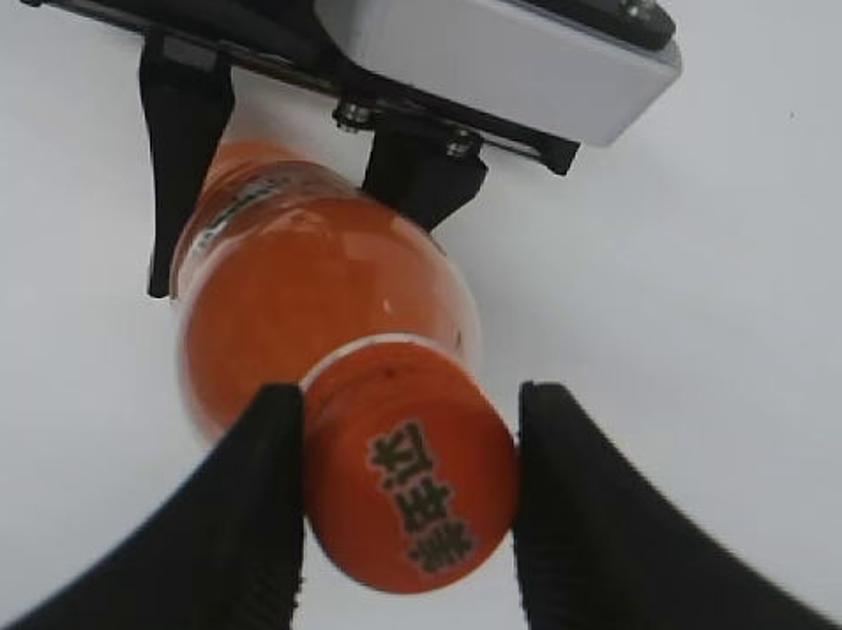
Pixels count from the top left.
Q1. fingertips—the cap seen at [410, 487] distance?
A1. 0.9 centimeters

